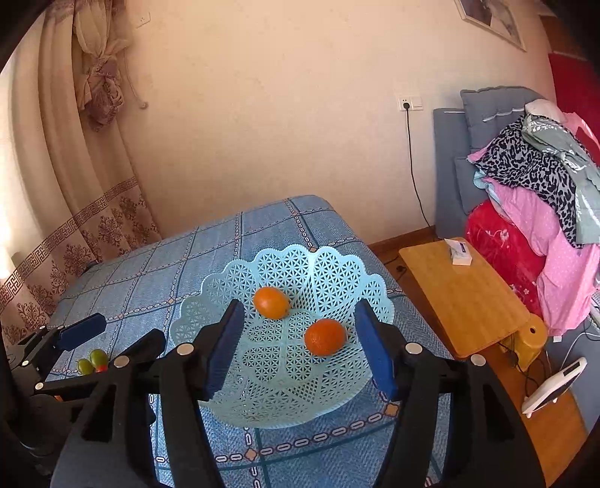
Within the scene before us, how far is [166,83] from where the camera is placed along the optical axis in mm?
779

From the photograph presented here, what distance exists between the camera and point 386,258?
1.36 m

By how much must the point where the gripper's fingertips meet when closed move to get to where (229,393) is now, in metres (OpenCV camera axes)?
(-0.061, 0.094, 0.039)

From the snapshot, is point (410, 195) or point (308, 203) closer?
point (308, 203)

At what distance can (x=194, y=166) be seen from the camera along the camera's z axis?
1027 mm

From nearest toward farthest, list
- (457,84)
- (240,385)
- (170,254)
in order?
(240,385) → (170,254) → (457,84)

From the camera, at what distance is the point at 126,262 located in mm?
502

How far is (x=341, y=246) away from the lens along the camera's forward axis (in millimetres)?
350

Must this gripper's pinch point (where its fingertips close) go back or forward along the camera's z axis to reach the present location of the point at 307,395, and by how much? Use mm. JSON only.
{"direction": "forward", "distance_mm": 36}

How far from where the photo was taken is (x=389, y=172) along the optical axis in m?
1.19

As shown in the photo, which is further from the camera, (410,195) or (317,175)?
(410,195)

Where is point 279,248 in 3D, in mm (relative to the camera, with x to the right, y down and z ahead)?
(-30, 3, 379)

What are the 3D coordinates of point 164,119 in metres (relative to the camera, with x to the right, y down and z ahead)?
(-0.660, -0.625, 0.875)

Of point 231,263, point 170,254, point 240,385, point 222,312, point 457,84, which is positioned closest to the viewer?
point 240,385

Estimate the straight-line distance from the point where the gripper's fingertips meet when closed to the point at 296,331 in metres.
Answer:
0.12

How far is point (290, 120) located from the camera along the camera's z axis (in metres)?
0.99

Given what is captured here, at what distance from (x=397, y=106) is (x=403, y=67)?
0.25 metres

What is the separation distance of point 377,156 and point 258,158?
638 mm

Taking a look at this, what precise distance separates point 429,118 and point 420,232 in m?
0.77

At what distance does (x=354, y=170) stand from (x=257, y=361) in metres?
1.14

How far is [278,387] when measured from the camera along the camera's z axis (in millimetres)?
186

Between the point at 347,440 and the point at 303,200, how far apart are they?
478 mm

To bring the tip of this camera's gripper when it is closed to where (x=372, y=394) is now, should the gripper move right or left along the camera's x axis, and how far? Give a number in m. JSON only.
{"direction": "right", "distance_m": 0.064}

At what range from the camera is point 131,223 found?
1.00 m

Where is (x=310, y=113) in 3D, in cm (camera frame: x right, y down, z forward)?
(6.4, -64.5, 98.8)

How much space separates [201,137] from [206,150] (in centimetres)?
7.3

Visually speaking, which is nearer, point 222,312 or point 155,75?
point 222,312
